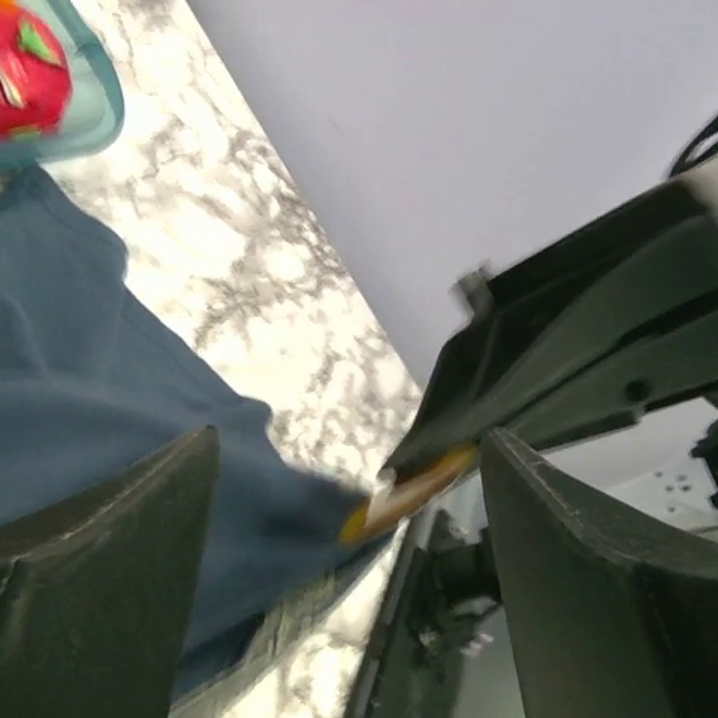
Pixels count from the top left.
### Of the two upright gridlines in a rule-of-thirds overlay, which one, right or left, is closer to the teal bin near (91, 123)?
left

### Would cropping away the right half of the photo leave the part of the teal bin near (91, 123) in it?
yes

